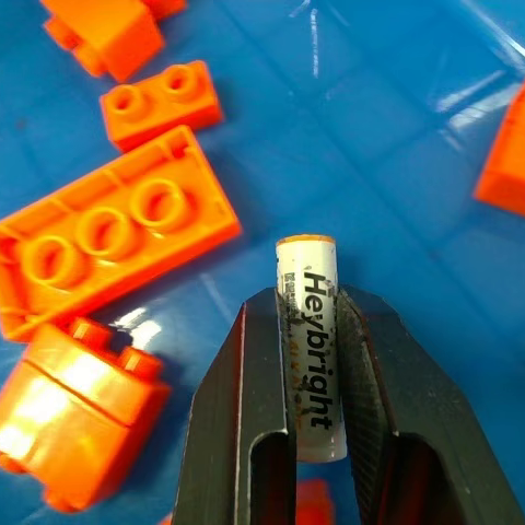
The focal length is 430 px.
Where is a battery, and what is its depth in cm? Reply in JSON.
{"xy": [308, 329], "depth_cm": 9.2}
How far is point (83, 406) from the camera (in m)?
0.096
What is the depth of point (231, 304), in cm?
11.6
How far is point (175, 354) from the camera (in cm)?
11.4
